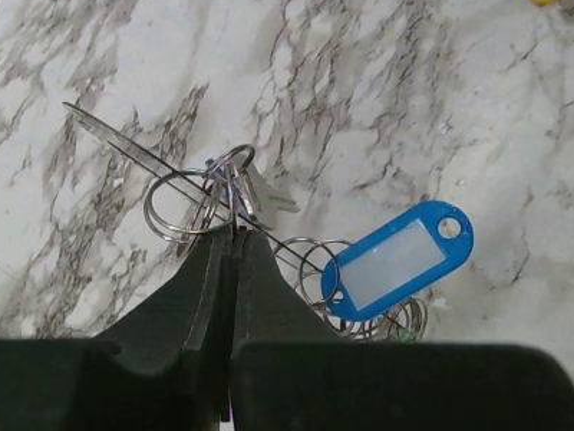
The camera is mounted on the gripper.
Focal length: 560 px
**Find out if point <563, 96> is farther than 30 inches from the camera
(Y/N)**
N

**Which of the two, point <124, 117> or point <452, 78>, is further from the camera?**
Point <124, 117>

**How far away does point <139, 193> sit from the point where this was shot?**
Approximately 14.8 inches

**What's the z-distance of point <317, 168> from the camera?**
Approximately 13.6 inches

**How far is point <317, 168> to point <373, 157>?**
Approximately 1.4 inches

